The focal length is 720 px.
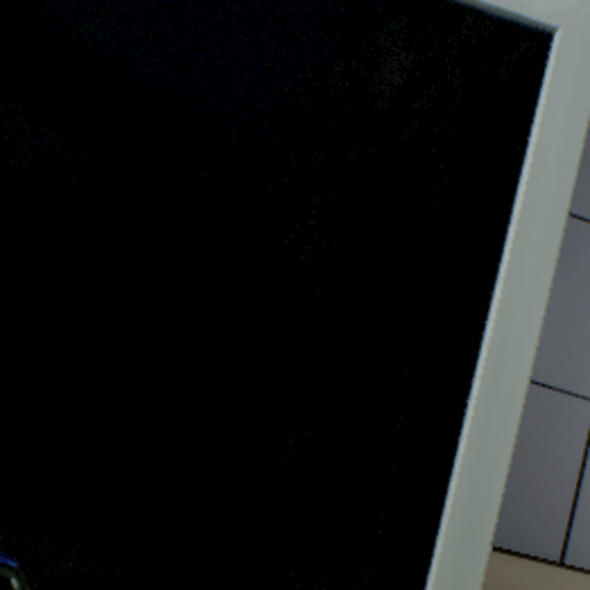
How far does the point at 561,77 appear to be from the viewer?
1258 mm

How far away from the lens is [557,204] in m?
1.21

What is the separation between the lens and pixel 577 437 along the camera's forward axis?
7.31ft

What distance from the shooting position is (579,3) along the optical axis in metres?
1.29

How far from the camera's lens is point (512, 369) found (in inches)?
44.8

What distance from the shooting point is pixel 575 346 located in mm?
2277

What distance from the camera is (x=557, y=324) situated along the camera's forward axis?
227 cm

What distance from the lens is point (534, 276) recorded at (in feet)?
3.87
